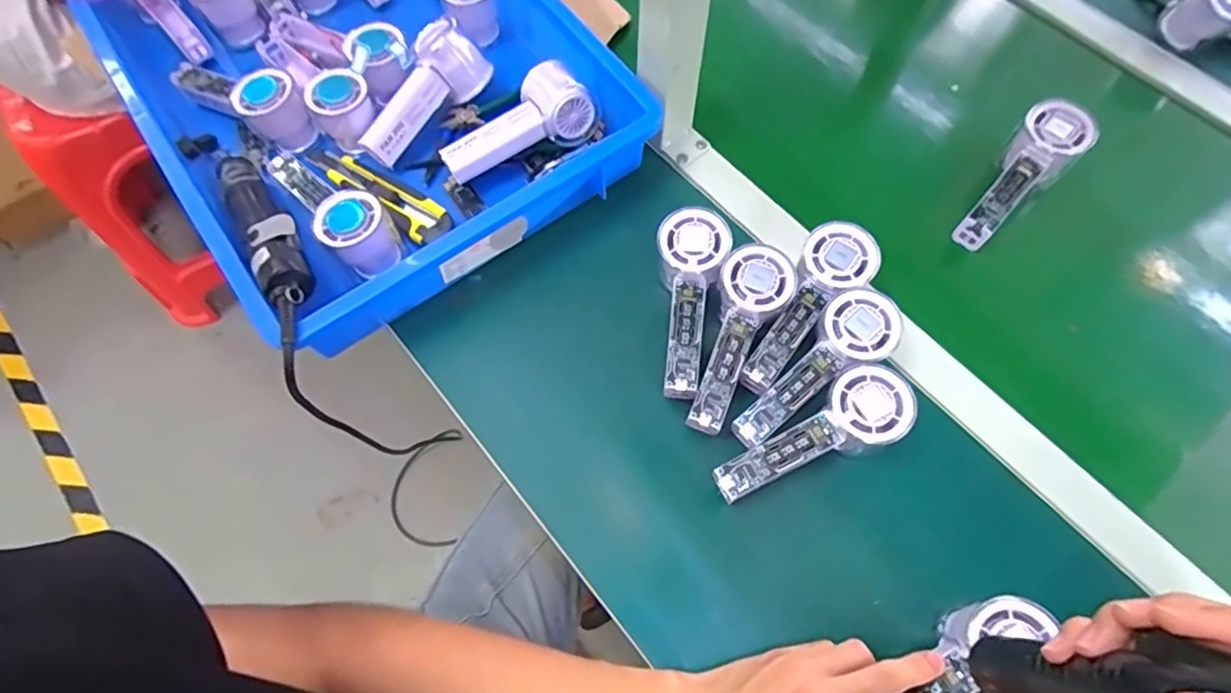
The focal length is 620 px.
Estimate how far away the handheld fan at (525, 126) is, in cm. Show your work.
Opposite edges: (458, 183), (575, 79)
Physical size across the view ≈ 14.2 cm
Size in pixels = sqrt((575 - 458)^2 + (183 - 79)^2) = 157 px
Depth = focal length * physical size / size in pixels = 620 * 14.2 / 157 = 56.1 cm
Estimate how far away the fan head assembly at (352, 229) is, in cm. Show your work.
Opposite edges: (326, 197), (394, 265)
Physical size across the view ≈ 8.0 cm
Size in pixels = sqrt((394 - 326)^2 + (265 - 197)^2) = 96 px
Depth = focal length * physical size / size in pixels = 620 * 8.0 / 96 = 51.7 cm
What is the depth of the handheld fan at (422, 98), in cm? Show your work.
Opposite edges: (359, 143), (472, 42)
Physical size across the view ≈ 14.3 cm
Size in pixels = sqrt((472 - 359)^2 + (143 - 42)^2) = 152 px
Depth = focal length * physical size / size in pixels = 620 * 14.3 / 152 = 58.3 cm
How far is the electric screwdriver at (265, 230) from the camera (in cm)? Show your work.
Opposite edges: (238, 156), (295, 305)
Physical size across the view ≈ 13.0 cm
Size in pixels = sqrt((295 - 238)^2 + (305 - 156)^2) = 160 px
Depth = focal length * physical size / size in pixels = 620 * 13.0 / 160 = 50.4 cm
